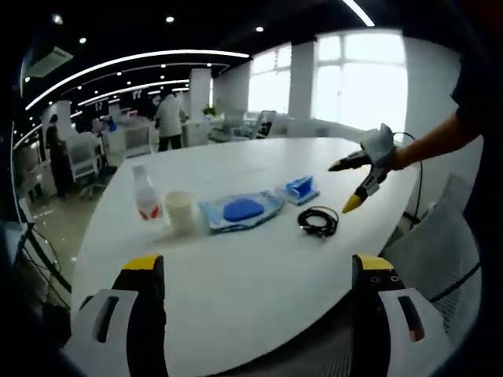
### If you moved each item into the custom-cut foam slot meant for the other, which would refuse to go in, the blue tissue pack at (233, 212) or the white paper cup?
the blue tissue pack

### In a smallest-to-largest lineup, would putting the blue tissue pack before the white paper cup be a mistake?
yes

